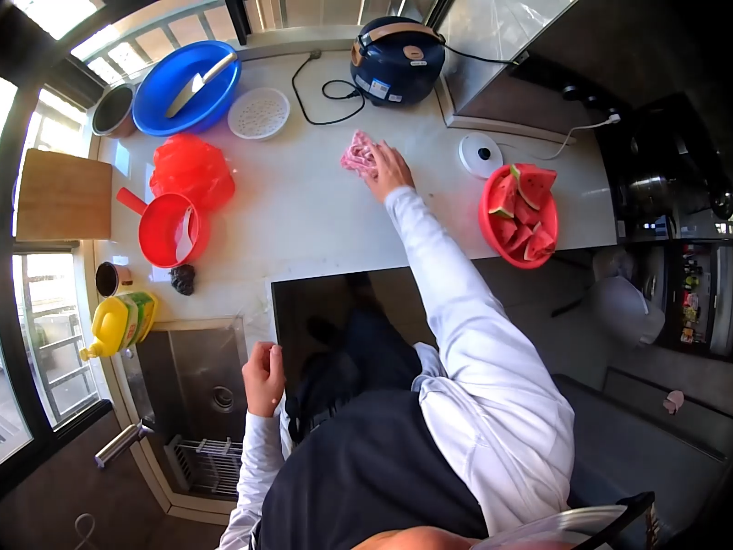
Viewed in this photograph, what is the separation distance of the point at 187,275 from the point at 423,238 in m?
0.529

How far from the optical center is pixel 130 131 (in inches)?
23.21

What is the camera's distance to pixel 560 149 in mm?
774

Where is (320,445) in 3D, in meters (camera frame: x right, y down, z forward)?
(-0.060, 0.234, 0.334)

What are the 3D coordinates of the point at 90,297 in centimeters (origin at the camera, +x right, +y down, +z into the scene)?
(-83.9, 6.3, 54.8)

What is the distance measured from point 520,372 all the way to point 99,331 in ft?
2.400

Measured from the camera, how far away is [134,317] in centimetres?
48.3

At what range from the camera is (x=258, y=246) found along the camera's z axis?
0.688 metres

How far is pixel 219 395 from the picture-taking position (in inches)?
34.69

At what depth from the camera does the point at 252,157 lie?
2.246 feet

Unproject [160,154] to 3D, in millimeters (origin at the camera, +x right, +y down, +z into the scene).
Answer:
(-423, -259, 434)

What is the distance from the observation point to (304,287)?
58.56 inches

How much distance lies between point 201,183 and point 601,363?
2625 millimetres

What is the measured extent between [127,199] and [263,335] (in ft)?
1.642

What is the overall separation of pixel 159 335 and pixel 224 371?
0.280m

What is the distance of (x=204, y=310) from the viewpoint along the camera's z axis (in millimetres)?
645

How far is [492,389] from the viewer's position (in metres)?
0.261

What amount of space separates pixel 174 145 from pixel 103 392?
791mm
